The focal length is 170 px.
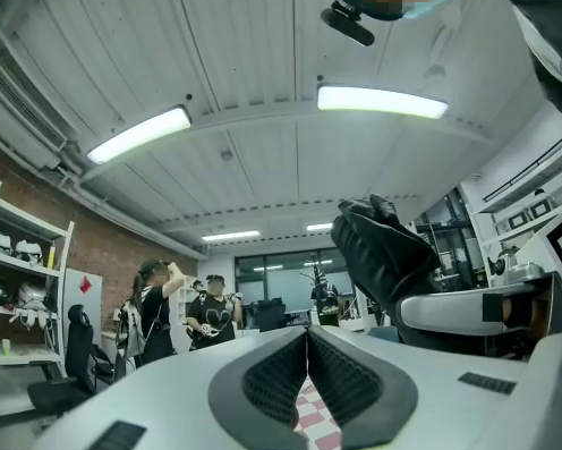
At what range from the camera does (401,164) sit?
88.26 inches

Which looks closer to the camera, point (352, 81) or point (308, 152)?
point (352, 81)

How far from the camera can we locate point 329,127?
176.3 centimetres

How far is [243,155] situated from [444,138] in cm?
280.4

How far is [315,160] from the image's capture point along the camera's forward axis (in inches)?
88.43

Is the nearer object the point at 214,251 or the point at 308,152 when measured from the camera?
the point at 308,152

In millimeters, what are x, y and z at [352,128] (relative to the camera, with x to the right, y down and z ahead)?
(801, -1143, 1755)

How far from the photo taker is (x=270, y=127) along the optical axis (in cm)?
177.5

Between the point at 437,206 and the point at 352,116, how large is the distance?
6.500 metres

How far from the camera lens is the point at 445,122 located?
131.8 centimetres

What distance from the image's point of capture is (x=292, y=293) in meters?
4.599

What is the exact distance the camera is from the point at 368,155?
2.132 m

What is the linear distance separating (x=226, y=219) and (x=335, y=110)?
2.689 m

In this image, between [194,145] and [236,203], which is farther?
[236,203]

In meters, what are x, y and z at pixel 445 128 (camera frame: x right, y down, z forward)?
(1.859, -1.195, 1.323)

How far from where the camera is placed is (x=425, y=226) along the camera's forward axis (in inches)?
185.30

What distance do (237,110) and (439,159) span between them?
2989 mm
